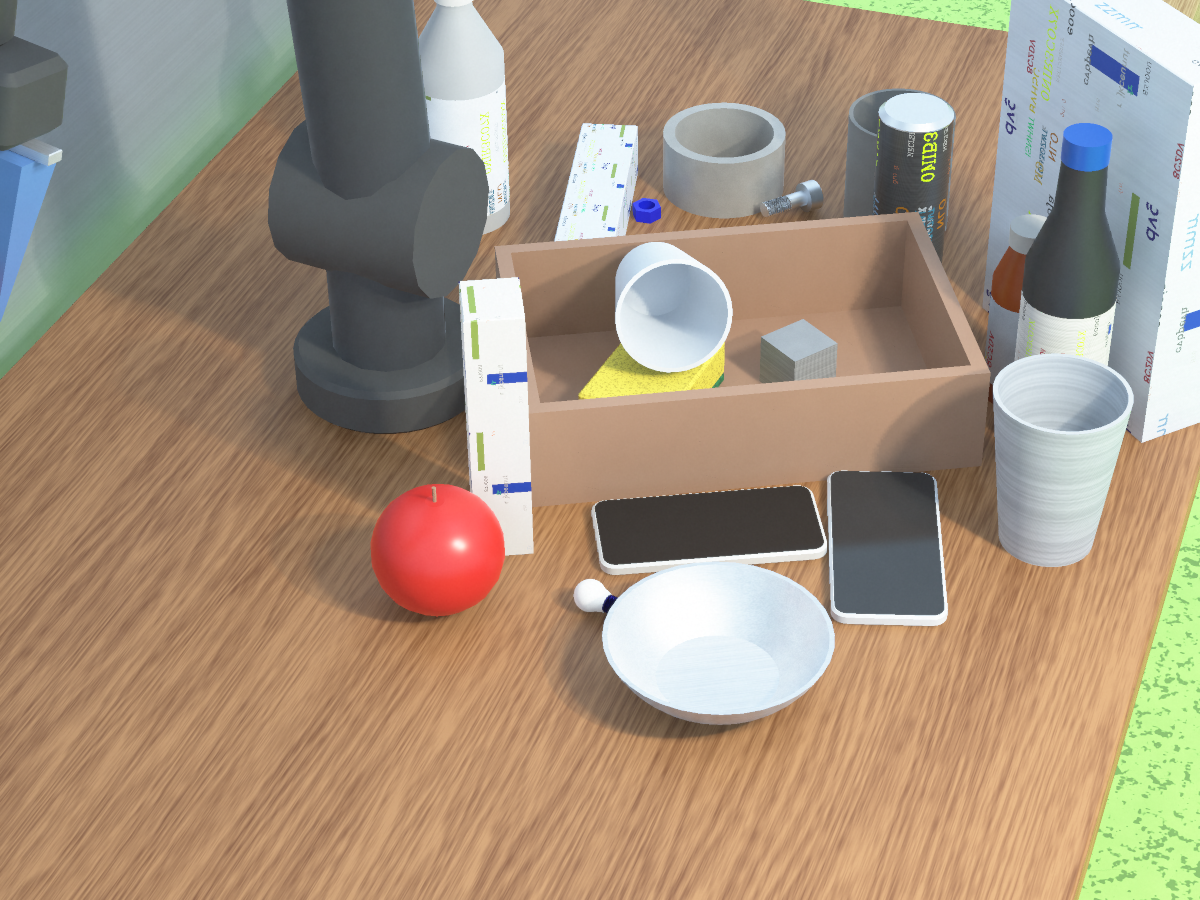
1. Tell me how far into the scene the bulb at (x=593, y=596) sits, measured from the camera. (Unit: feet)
Its depth is about 5.0 ft.
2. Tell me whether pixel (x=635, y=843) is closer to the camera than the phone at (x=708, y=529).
yes
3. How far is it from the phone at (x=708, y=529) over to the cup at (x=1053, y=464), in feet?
0.7 ft
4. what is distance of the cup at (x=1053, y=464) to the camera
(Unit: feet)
The cup at (x=1053, y=464) sits about 5.0 ft away.
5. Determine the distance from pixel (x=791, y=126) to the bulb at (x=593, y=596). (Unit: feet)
Just about 2.0 ft.
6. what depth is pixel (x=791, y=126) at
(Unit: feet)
Close to 6.6 ft.
